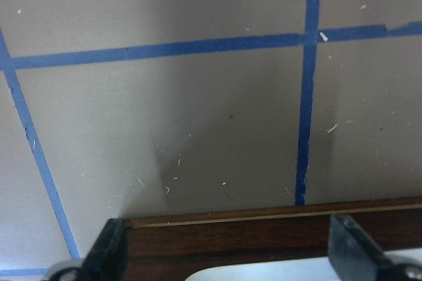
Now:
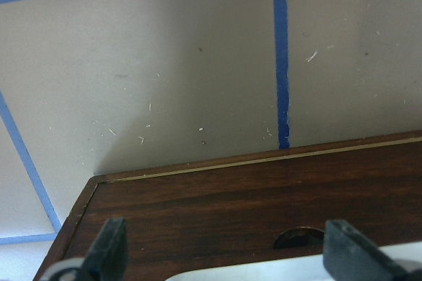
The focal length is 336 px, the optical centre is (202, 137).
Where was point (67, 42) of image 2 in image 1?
[108, 103]
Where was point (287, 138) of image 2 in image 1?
[303, 195]
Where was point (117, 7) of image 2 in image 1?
[158, 77]
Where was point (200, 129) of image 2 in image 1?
[224, 183]
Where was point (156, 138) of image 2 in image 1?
[181, 189]
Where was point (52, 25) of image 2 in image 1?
[95, 88]
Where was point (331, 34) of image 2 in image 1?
[351, 111]
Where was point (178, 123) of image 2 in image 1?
[204, 177]
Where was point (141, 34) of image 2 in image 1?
[178, 100]
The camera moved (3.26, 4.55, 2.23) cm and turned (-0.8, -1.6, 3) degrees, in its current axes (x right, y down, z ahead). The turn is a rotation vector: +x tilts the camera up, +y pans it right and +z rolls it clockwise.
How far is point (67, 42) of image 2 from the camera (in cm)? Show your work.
In image 1: (108, 103)
Lens distortion: small
Without the rotation = (108, 103) rotated by (0.8, 1.6, -3) degrees = (116, 103)
Shift in y = 103 - 42 = 61 px
Pixels from centre = 103 - 137 = -34 px
Depth = (focal length * move down - pixels from centre * move ahead) / shift = (336 * 4.55 - (-34) * 2.23) / 61 = (1528.8 - (-75.82)) / 61 = 1604.62 / 61 = 26.3 cm
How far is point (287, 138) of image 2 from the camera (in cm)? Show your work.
In image 1: (303, 195)
Lens distortion: small
Without the rotation = (303, 195) rotated by (0.8, 1.6, -3) degrees = (316, 185)
Shift in y = 185 - 138 = 47 px
Pixels from centre = 185 - 137 = 48 px
Depth = (focal length * move down - pixels from centre * move ahead) / shift = (336 * 4.55 - 48 * 2.23) / 47 = (1528.8 - 107.04) / 47 = 1421.76 / 47 = 30.3 cm
